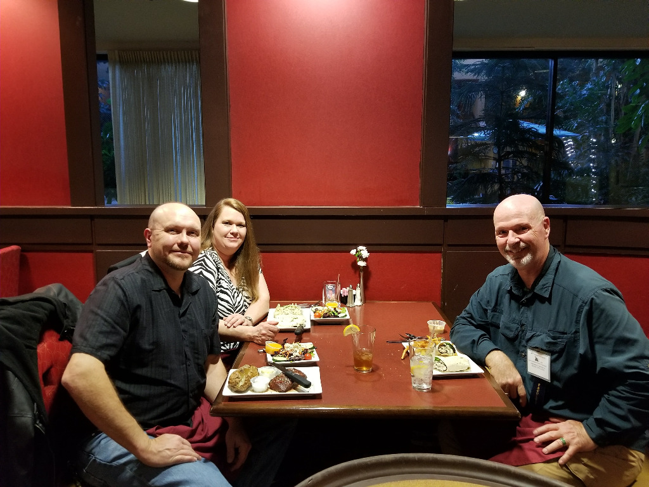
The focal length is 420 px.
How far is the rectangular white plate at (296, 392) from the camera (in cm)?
138.5
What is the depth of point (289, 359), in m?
1.636
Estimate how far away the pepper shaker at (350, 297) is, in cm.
260.2
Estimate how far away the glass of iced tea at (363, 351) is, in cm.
159.9
